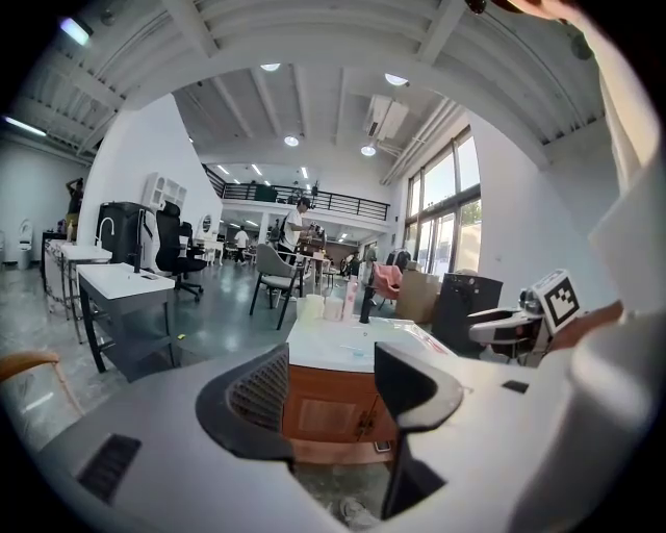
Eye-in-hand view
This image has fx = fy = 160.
the sink table at x=342, y=337 / the surface at x=455, y=267 distance: 12.2 ft
the surface at x=426, y=239 / the surface at x=266, y=302 distance: 15.0 ft
the surface at x=360, y=196 / the surface at x=444, y=181 distance: 12.2 ft
the surface at x=384, y=257 / the surface at x=285, y=156 distance: 20.9 ft
distance camera to the sink table at x=342, y=337: 1.8 ft
depth diff the surface at x=384, y=257 - the surface at x=444, y=181: 10.0 ft
sensor-to-surface at x=266, y=302 distance: 7.1 ft
